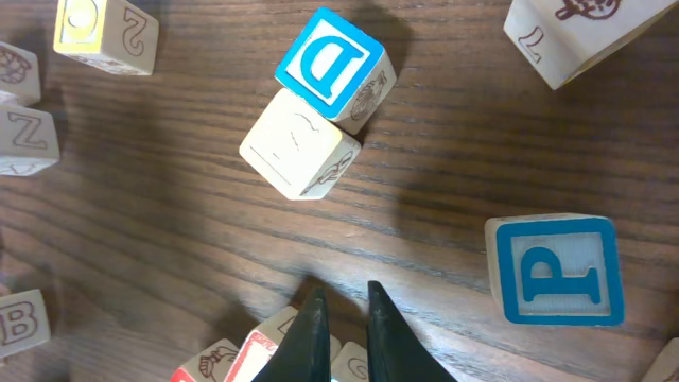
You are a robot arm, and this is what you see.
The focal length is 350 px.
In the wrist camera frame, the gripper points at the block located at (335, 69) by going up.
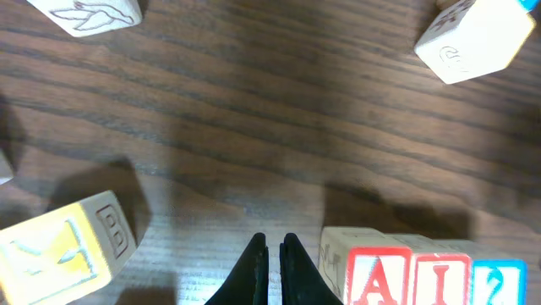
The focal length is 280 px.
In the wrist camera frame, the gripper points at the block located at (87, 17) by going up.
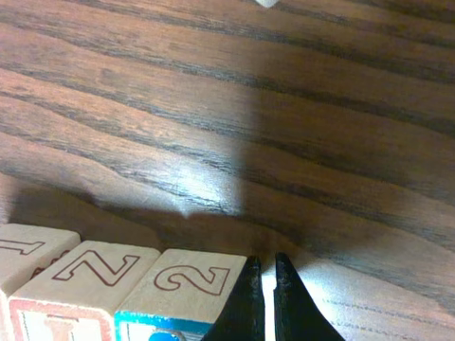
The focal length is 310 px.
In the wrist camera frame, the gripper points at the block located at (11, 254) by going up.
